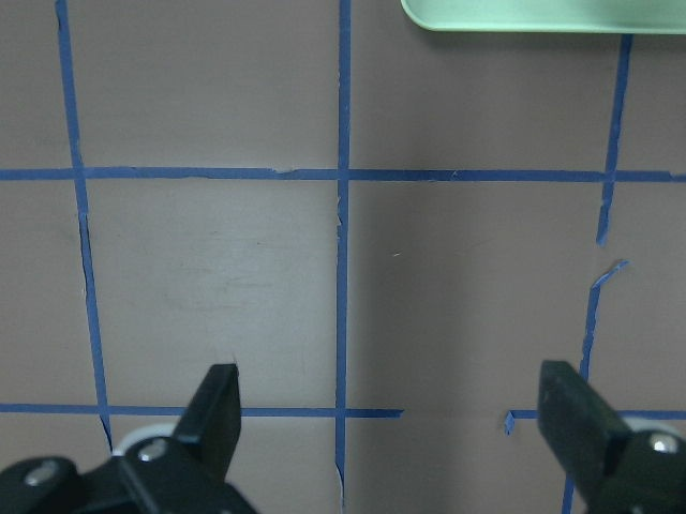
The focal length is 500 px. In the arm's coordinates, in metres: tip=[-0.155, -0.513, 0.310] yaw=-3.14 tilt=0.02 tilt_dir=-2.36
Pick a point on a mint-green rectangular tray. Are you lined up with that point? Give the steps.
Mint-green rectangular tray: at (623, 16)
Where the gripper would land: (367, 234)
Gap right in the image ~ 0.214 m
Gap up in the image ~ 0.180 m
Image right, in the arm's axes = (cos(yaw), sin(yaw)) = (cos(-3.14), sin(-3.14)) = (-1.000, -0.002)
Image up, in the arm's axes = (-sin(yaw), cos(yaw)) = (0.002, -1.000)
Move = gap right * image right + gap up * image up = 0.214 * (-1.000, -0.002) + 0.180 * (0.002, -1.000) = (-0.214, -0.180) m
Target = tip + move = (-0.155, -0.513) + (-0.214, -0.180) = (-0.369, -0.693) m
Distance to move = sqrt((-0.214)**2 + (-0.180)**2) = 0.280 m
Lined up (within 0.02 m)? 0.280 >= 0.02, so no
